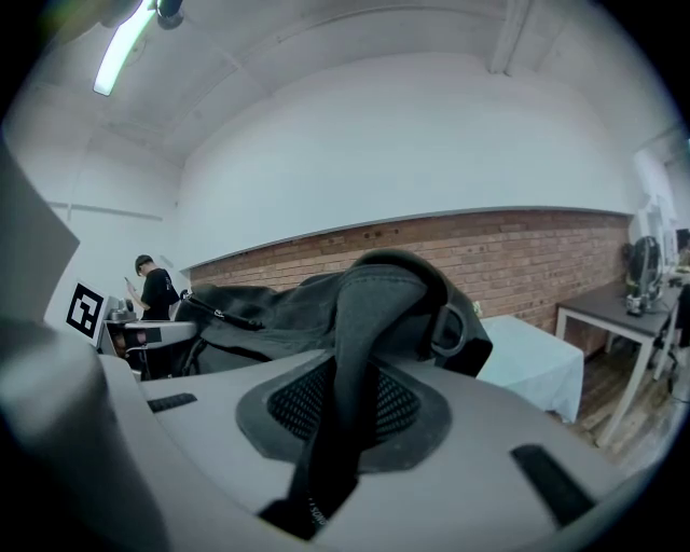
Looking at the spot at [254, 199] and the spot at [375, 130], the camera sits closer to the spot at [375, 130].
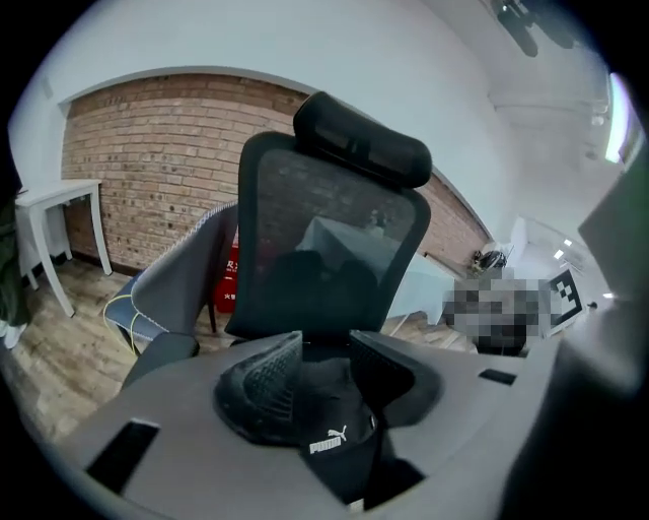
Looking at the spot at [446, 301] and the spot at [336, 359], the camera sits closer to the spot at [336, 359].
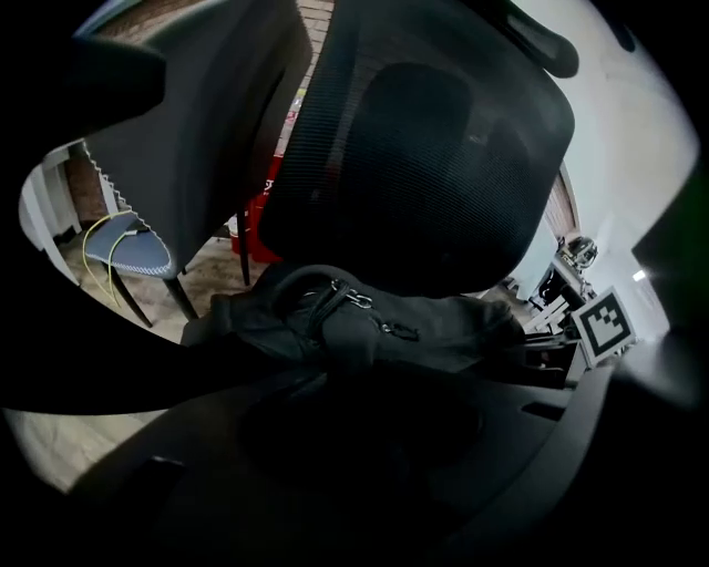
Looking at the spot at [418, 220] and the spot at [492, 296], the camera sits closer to the spot at [418, 220].
